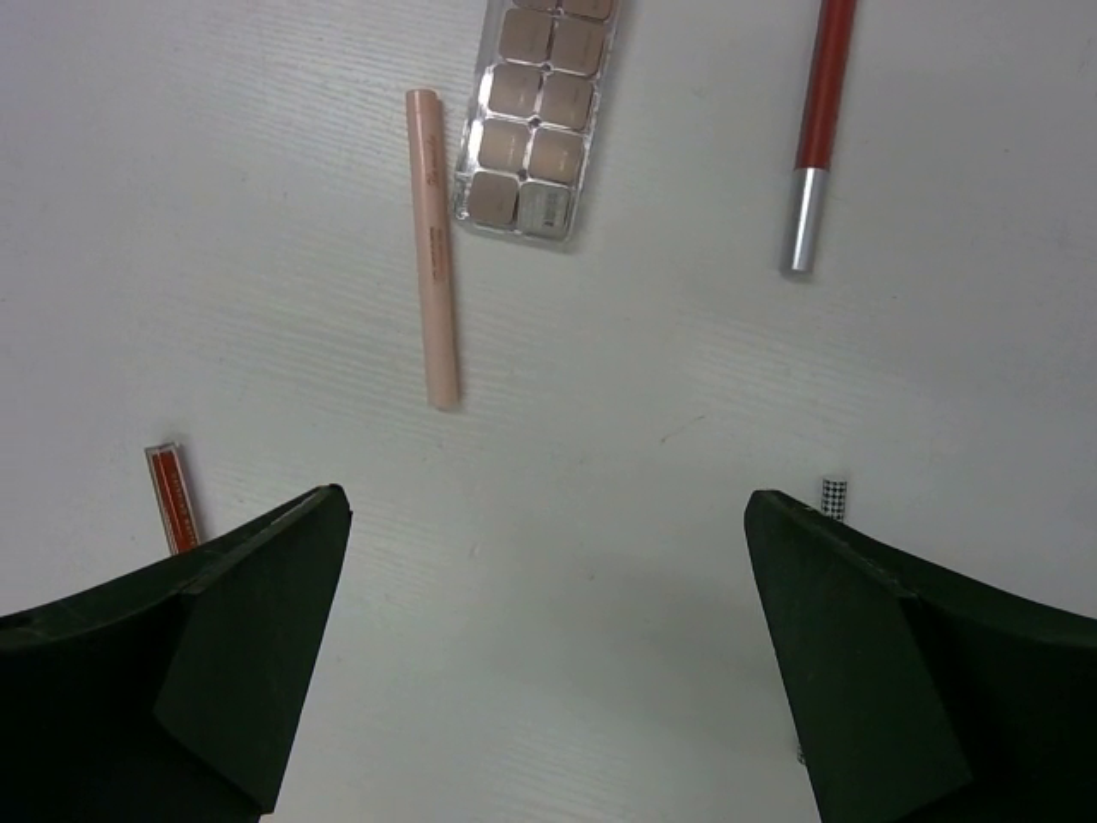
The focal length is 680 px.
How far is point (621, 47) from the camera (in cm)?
26.7
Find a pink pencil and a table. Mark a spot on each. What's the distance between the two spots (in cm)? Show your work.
Pink pencil: at (434, 249), depth ≈ 27.9 cm
Table: at (564, 429), depth ≈ 29.0 cm
Gap across the image ≈ 9.2 cm
Depth gap = 29.0 - 27.9 = 1.1 cm
Distance = sqrt(gap across the image^2 + depth gap^2) = sqrt(9.2^2 + 1.1^2) = 9.3 cm
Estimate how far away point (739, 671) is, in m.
0.30
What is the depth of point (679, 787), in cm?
30.7
